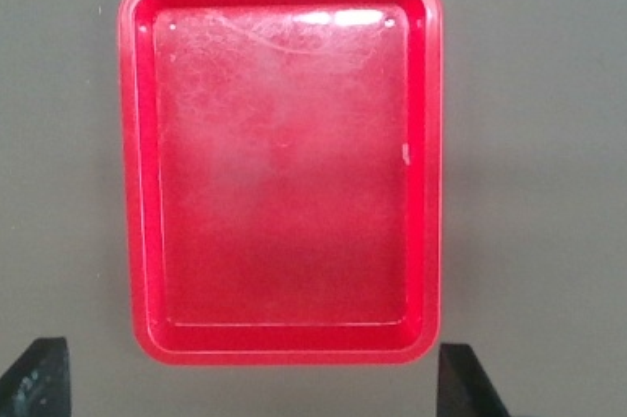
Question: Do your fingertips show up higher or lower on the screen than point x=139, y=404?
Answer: Higher.

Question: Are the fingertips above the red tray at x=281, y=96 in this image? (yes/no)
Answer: No.

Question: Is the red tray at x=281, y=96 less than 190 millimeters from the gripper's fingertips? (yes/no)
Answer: No.

